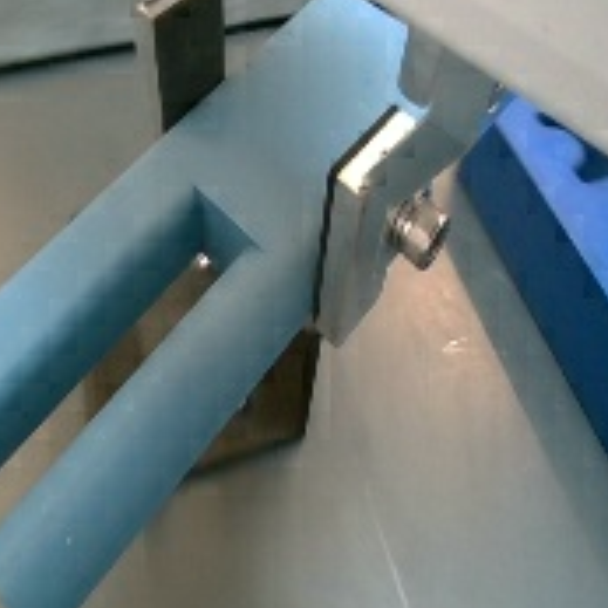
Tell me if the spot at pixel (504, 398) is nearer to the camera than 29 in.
yes
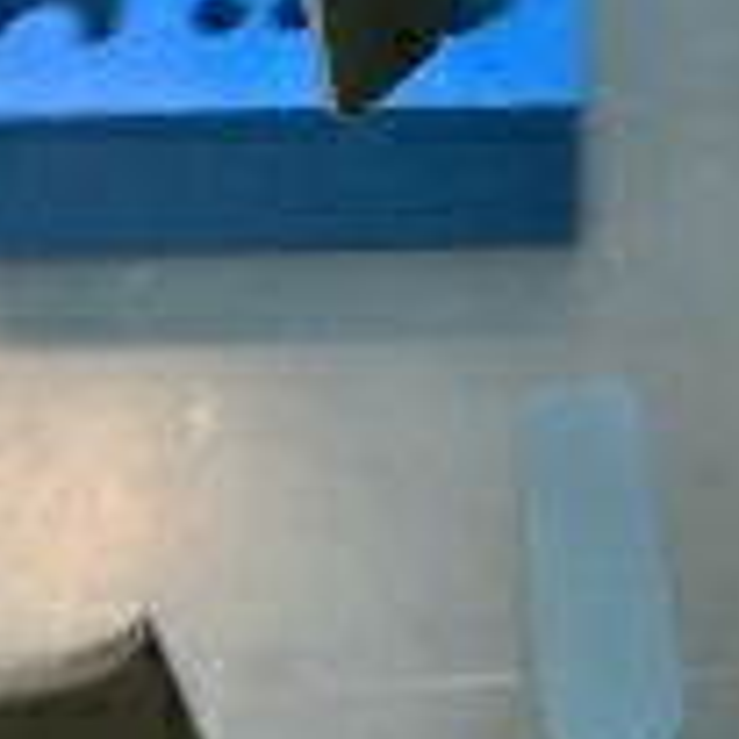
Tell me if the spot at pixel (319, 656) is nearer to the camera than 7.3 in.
no
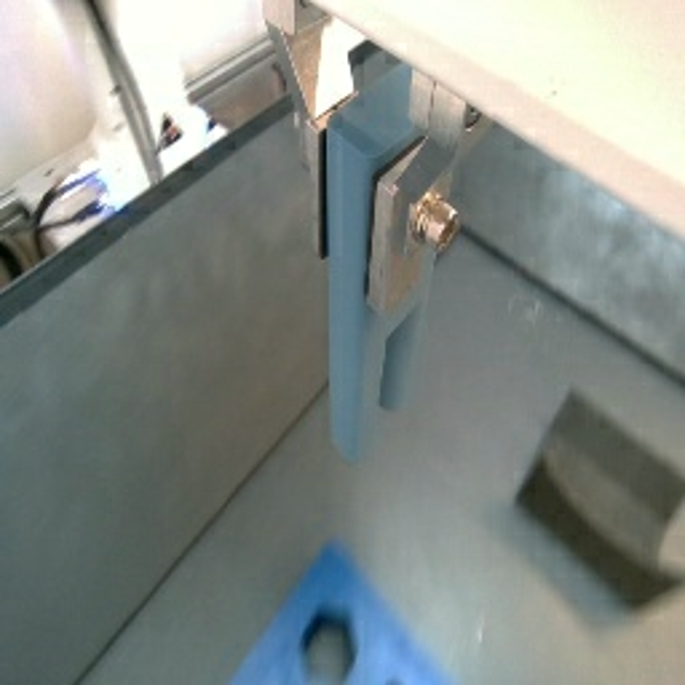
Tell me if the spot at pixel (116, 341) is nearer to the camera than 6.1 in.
no
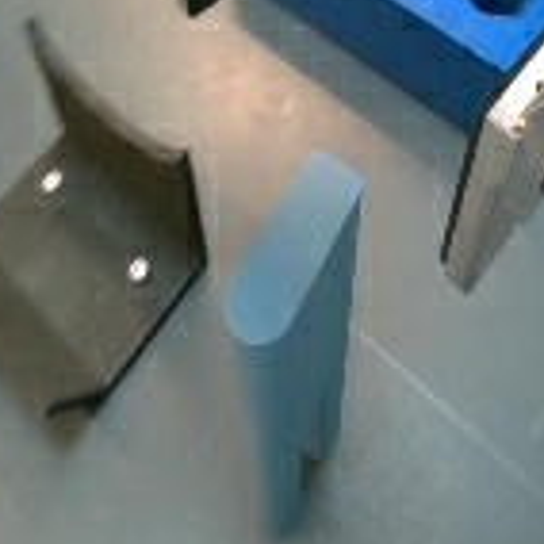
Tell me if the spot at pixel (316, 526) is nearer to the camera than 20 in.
yes
